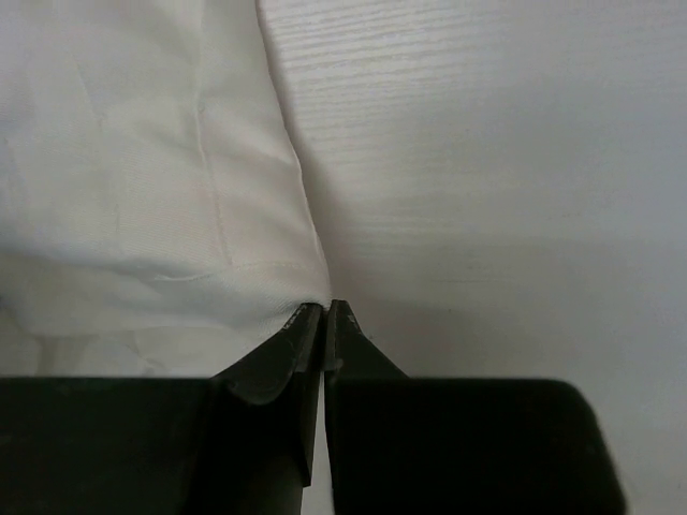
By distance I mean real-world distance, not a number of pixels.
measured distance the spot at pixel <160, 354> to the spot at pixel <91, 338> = 1.7 inches
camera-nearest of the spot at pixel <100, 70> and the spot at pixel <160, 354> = the spot at pixel <100, 70>
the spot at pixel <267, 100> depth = 7.1 inches
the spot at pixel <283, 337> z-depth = 4.2 inches
